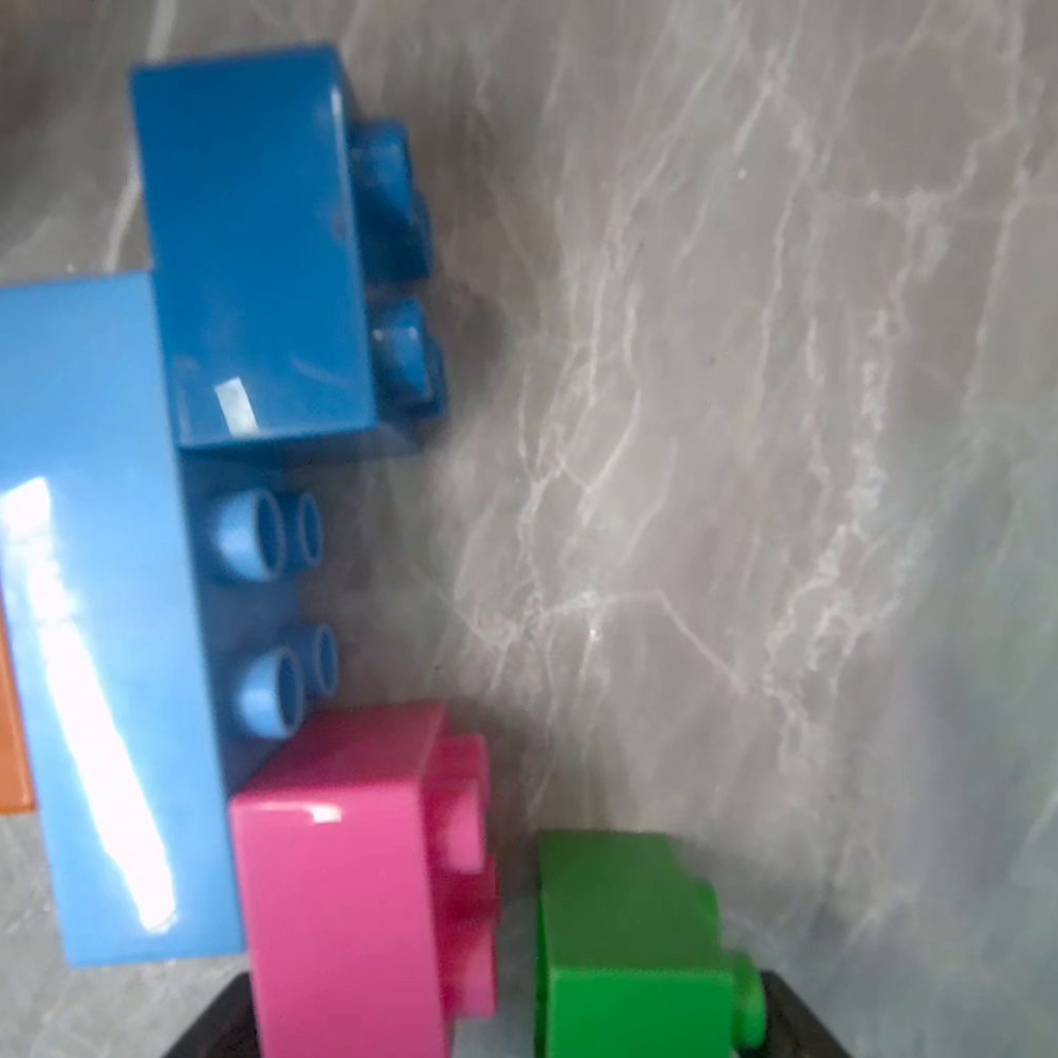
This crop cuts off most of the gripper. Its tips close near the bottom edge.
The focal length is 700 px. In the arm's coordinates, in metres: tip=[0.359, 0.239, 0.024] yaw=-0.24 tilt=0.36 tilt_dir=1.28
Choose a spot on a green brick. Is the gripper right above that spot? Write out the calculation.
Green brick: at (625, 1028)
Where the gripper would land: (511, 1010)
Gap right in the image ≈ 0.011 m
Gap up in the image ≈ 0.013 m, after correcting for the viewing angle (in raw pixels, the point is below the landing spot)
Image right, in the arm's axes = (cos(yaw), sin(yaw)) = (cos(-0.24), sin(-0.24)) = (0.971, -0.238)
Image up, in the arm's axes = (-sin(yaw), cos(yaw)) = (0.238, 0.971)
Move = gap right · image right + gap up · image up = 0.011 · (0.971, -0.238) + 0.013 · (0.238, 0.971) = (0.014, 0.010) m
Goal = tip + move = (0.359, 0.239) + (0.014, 0.010) = (0.373, 0.249) m
Distance to move = √(0.014² + 0.010²) = 0.017 m
Lined up (within 0.02 m)? 0.017 < 0.02, so yes
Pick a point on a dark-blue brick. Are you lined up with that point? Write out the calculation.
Dark-blue brick: at (248, 249)
Where the gripper would land: (511, 1010)
Gap right in the image ≈ -0.026 m
Gap up in the image ≈ 0.084 m
Image right, in the arm's axes = (cos(yaw), sin(yaw)) = (cos(-0.24), sin(-0.24)) = (0.971, -0.238)
Image up, in the arm's axes = (-sin(yaw), cos(yaw)) = (0.238, 0.971)
Move = gap right · image right + gap up · image up = -0.026 · (0.971, -0.238) + 0.084 · (0.238, 0.971) = (-0.005, 0.088) m
Goal = tip + move = (0.359, 0.239) + (-0.005, 0.088) = (0.354, 0.327) m
Distance to move = √((-0.005)² + 0.088²) = 0.088 m
Lined up (within 0.02 m)? 0.088 ≥ 0.02, so no
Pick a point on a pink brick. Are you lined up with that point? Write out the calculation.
Pink brick: at (350, 899)
Where the gripper would land: (511, 1010)
Gap right in the image ≈ -0.018 m
Gap up in the image ≈ 0.026 m
Image right, in the arm's axes = (cos(yaw), sin(yaw)) = (cos(-0.24), sin(-0.24)) = (0.971, -0.238)
Image up, in the arm's axes = (-sin(yaw), cos(yaw)) = (0.238, 0.971)
Move = gap right · image right + gap up · image up = -0.018 · (0.971, -0.238) + 0.026 · (0.238, 0.971) = (-0.011, 0.030) m
Goal = tip + move = (0.359, 0.239) + (-0.011, 0.030) = (0.348, 0.269) m
Distance to move = √((-0.011)² + 0.030²) = 0.032 m
Lined up (within 0.02 m)? 0.032 ≥ 0.02, so no
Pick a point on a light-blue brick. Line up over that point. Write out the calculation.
Light-blue brick: at (92, 616)
Where the gripper would land: (511, 1010)
Gap right in the image ≈ -0.043 m
Gap up in the image ≈ 0.052 m
Image right, in the arm's axes = (cos(yaw), sin(yaw)) = (cos(-0.24), sin(-0.24)) = (0.971, -0.238)
Image up, in the arm's axes = (-sin(yaw), cos(yaw)) = (0.238, 0.971)
Move = gap right · image right + gap up · image up = -0.043 · (0.971, -0.238) + 0.052 · (0.238, 0.971) = (-0.029, 0.061) m
Goal = tip + move = (0.359, 0.239) + (-0.029, 0.061) = (0.330, 0.300) m
Distance to move = √((-0.029)² + 0.061²) = 0.068 m
Lined up before moving (within 0.02 m)? 0.068 ≥ 0.02, so no
